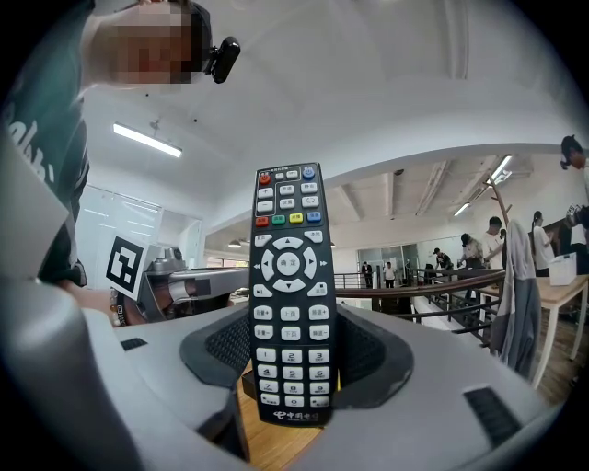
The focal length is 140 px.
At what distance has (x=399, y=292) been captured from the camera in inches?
35.43

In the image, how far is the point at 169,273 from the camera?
0.435 ft

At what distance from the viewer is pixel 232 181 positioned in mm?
2854

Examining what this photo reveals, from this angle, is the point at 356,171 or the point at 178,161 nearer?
the point at 356,171

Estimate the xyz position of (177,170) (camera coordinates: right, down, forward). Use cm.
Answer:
(-269.8, -152.0, 247.7)

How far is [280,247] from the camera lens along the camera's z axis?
96 millimetres

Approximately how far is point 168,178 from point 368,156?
3.72 m

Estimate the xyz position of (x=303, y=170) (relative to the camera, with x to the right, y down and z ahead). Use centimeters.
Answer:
(0.8, -5.5, 11.1)

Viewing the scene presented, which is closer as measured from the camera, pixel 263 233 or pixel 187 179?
pixel 263 233

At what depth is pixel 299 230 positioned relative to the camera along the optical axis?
3.90 inches

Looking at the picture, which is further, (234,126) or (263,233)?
(234,126)

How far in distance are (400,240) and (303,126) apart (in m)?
5.29

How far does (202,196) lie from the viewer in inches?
117.55

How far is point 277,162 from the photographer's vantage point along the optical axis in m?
2.07

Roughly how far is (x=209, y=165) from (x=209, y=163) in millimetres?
53

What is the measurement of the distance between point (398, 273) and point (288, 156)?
5.62 metres

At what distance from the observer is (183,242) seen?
2.86 meters

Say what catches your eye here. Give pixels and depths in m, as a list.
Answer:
- remote control (288, 294): 0.088 m
